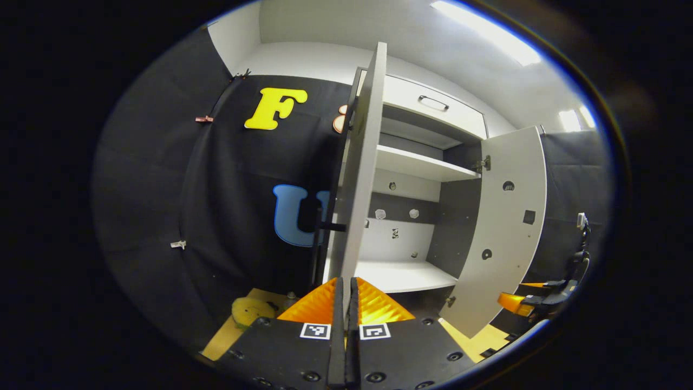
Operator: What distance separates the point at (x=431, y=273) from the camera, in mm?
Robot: About 596 mm from the camera.
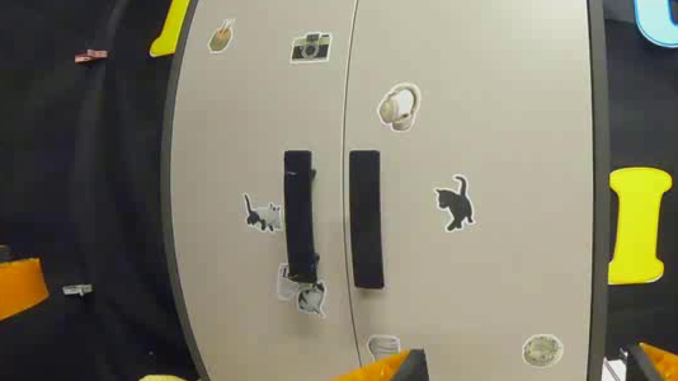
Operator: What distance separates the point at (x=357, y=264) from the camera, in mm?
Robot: About 391 mm from the camera.
